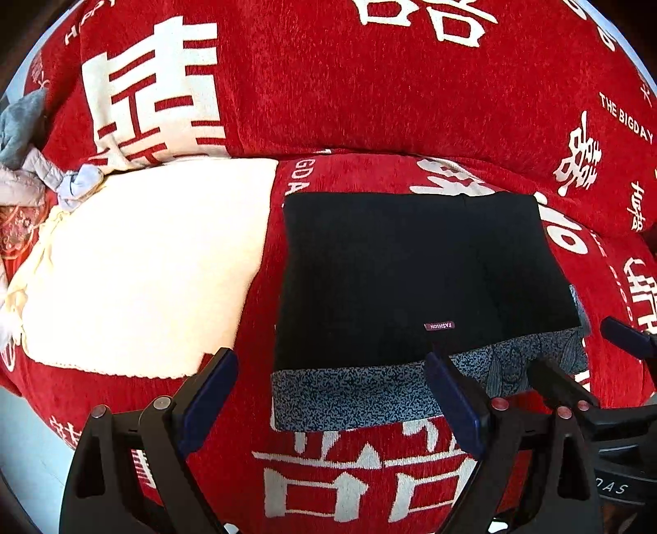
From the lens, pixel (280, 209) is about 12.6 in away.
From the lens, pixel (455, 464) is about 6.3 in away.
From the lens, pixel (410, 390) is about 5.4 in away.
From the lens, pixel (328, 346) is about 6.2 in away.
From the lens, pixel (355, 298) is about 7.0 in away.
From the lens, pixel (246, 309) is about 9.5 in away.
